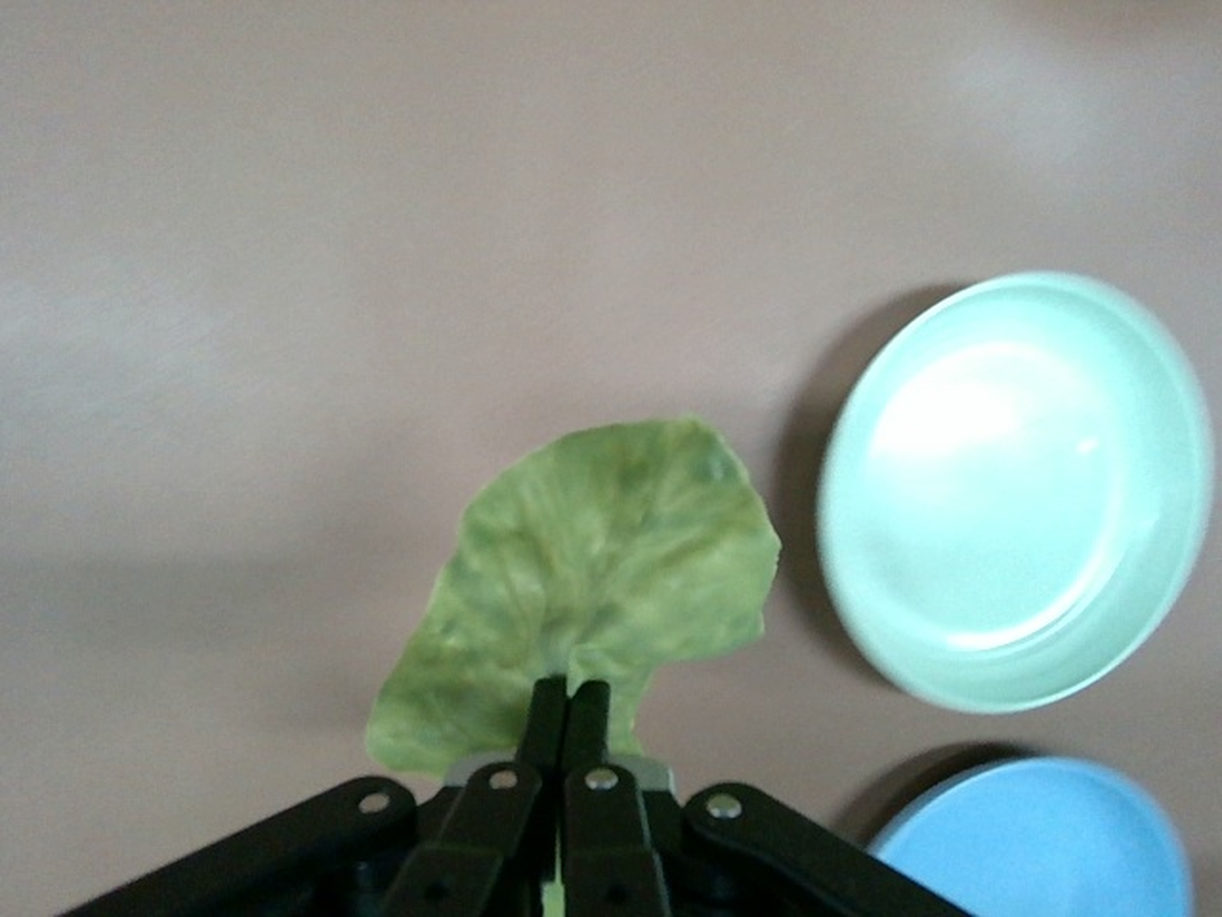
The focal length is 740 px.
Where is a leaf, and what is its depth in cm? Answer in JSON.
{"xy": [613, 558], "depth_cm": 16.1}
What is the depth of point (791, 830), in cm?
10.6
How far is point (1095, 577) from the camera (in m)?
0.368
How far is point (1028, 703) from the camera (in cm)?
34.8
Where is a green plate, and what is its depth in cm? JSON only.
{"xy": [1016, 486], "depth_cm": 35.5}
